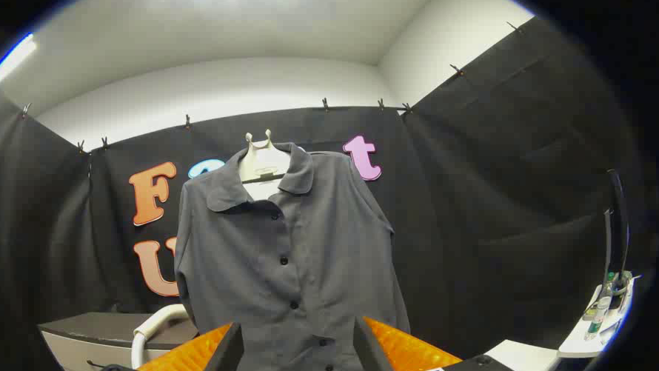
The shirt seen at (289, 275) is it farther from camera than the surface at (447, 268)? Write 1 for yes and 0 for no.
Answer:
0
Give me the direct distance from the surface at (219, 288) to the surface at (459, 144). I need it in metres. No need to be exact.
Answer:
1.5 m
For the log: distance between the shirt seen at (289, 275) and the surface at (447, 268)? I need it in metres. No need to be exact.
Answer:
1.2 m
